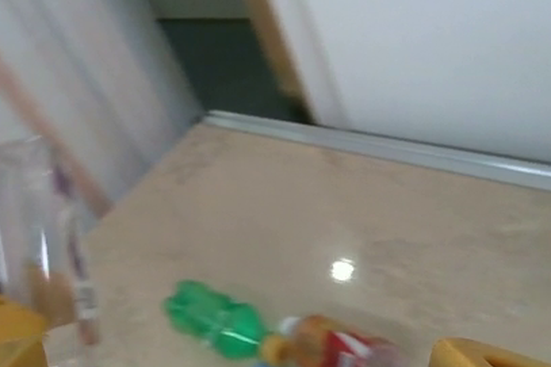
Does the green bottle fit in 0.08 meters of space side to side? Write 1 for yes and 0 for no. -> 1
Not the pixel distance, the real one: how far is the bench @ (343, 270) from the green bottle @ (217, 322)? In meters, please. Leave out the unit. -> 0.163
